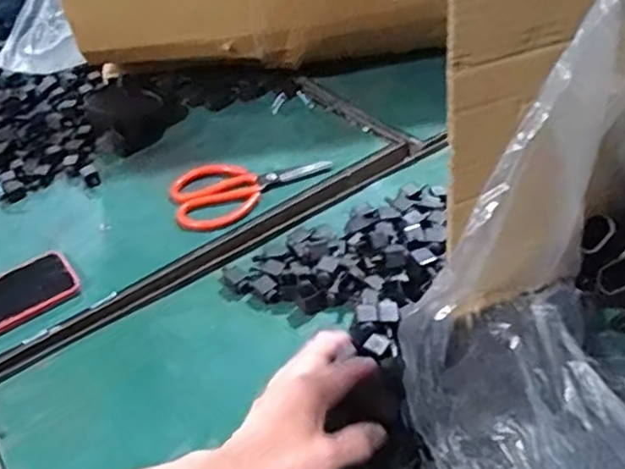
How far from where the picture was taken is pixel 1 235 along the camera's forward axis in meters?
0.69

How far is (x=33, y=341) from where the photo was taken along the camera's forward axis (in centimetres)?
59.7

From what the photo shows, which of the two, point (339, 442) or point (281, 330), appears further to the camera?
point (281, 330)

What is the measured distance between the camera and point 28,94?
0.85 metres

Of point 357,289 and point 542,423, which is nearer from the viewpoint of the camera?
point 542,423

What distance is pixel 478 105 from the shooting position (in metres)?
0.46

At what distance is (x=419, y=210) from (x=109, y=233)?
33.5 centimetres

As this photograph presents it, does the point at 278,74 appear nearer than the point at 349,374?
No

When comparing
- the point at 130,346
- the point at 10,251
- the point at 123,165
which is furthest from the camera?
the point at 123,165

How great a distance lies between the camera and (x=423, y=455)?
0.47 meters

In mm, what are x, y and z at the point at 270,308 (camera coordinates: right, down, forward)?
(-41, 71, 629)

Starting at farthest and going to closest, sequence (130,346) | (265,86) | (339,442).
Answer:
1. (265,86)
2. (130,346)
3. (339,442)

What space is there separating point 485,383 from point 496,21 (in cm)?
26.5

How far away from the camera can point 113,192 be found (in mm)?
759

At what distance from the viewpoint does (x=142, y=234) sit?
697mm

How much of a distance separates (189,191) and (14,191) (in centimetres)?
20.6

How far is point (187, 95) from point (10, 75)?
23.6 cm

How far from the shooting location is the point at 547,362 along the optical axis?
1.628 ft

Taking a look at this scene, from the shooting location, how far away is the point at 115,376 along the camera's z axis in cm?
55.7

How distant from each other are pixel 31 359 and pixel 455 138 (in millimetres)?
412

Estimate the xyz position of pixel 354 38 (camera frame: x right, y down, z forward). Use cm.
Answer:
(5.5, -25.4, 85.2)

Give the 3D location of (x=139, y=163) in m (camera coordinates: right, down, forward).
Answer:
(-0.211, -0.086, 0.793)

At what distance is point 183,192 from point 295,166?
0.14m
